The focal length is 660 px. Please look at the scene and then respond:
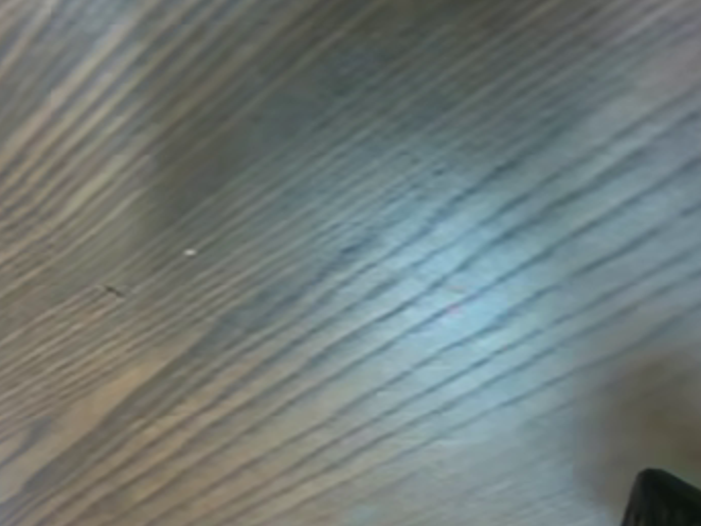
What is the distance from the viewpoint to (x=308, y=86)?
155 millimetres

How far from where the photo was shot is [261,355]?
0.200 metres

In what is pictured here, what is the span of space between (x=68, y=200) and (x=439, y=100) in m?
0.100

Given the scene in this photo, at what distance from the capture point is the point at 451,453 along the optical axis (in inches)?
8.72

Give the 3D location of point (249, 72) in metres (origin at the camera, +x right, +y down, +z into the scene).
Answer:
(-0.024, -0.045, 0.153)

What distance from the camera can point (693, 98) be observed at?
157mm

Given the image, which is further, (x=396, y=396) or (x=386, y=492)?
(x=386, y=492)

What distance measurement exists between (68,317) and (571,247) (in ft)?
0.475

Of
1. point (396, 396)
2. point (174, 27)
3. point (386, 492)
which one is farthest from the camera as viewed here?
point (386, 492)

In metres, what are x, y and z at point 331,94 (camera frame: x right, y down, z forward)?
(-0.005, -0.040, 0.156)

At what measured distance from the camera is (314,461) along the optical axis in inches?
8.87

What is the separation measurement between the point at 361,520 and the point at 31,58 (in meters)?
0.187

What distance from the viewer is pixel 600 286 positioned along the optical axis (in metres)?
0.185

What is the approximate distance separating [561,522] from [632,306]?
9.5 cm

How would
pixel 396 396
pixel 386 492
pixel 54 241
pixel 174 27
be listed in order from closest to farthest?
pixel 174 27 → pixel 54 241 → pixel 396 396 → pixel 386 492

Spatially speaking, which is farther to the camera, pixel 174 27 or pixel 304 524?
pixel 304 524

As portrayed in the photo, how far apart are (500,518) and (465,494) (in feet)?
0.060

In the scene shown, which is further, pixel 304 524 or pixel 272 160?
pixel 304 524

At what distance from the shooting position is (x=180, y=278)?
185 mm

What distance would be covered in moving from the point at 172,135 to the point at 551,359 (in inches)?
4.94

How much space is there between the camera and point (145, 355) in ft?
0.658

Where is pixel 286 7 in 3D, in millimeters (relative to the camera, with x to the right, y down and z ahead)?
(-14, -57, 145)

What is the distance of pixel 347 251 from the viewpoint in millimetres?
180
